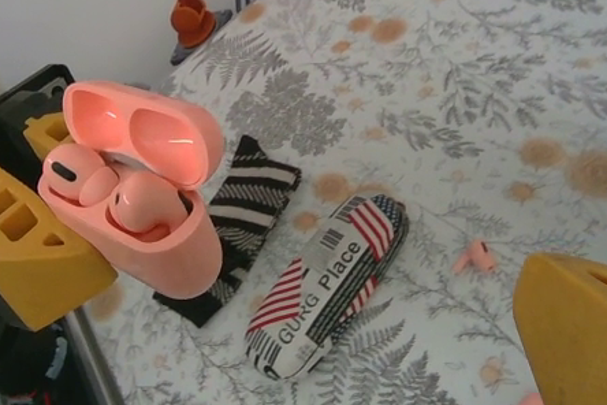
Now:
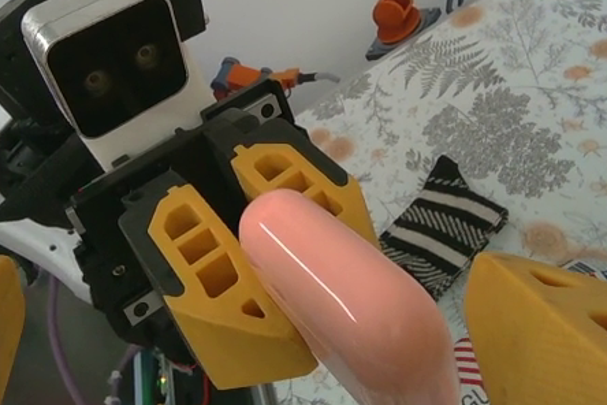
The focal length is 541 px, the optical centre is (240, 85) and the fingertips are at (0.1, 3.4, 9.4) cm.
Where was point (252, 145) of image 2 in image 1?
[42, 116]
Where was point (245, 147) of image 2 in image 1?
[35, 118]
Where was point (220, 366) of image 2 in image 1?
[31, 304]
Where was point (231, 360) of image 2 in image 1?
[39, 294]
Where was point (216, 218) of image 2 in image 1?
[13, 179]
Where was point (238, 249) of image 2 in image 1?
[36, 199]
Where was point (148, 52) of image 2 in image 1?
out of view
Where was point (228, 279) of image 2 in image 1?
[29, 224]
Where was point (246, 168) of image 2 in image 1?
[38, 135]
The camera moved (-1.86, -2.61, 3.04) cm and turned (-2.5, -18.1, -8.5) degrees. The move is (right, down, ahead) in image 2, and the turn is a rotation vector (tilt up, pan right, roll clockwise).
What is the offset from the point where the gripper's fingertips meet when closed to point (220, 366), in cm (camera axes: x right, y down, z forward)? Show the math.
In image 1: (31, 304)
Lens distortion: small
With the camera's turn undone = (31, 304) rotated by (2.5, 18.1, 8.5) degrees = (187, 244)
Shift in y = 244 - 366 = -122 px
Pixels from centre = 244 - 85 = 159 px
Depth = (focal length * move down - pixels from centre * move ahead) / shift = (541 * (-2.61) - 159 * 3.04) / (-122) = (-1412.01 - 483.36) / (-122) = -1895.37 / (-122) = 15.5 cm
Right of the camera = (x - centre x) * depth / focal length = (220 - 240) * 15.5 / 541 = -0.6 cm
Down from the camera = (y - centre y) * depth / focal length = (366 - 85) * 15.5 / 541 = 8.1 cm
Offset = (right, down, depth) - fingertips = (-0.6, 8.1, 15.5) - (0.1, 3.4, 9.4) = (-0.7, 4.7, 6.1) cm
Between the fingers? no
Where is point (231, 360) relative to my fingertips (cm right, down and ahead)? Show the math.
In image 1: (39, 294)
Lens distortion: small
With the camera's turn undone = (39, 294) rotated by (2.5, 18.1, 8.5) degrees = (195, 237)
Shift in y = 237 - 360 = -123 px
Pixels from centre = 237 - 85 = 152 px
Depth = (focal length * move down - pixels from centre * move ahead) / shift = (541 * (-2.61) - 152 * 3.04) / (-123) = (-1412.01 - 462.08) / (-123) = -1874.09 / (-123) = 15.2 cm
Right of the camera = (x - centre x) * depth / focal length = (231 - 240) * 15.2 / 541 = -0.3 cm
Down from the camera = (y - centre y) * depth / focal length = (360 - 85) * 15.2 / 541 = 7.7 cm
Offset = (right, down, depth) - fingertips = (-0.3, 7.7, 15.2) - (0.1, 3.4, 9.4) = (-0.4, 4.3, 5.8) cm
Between the fingers? no
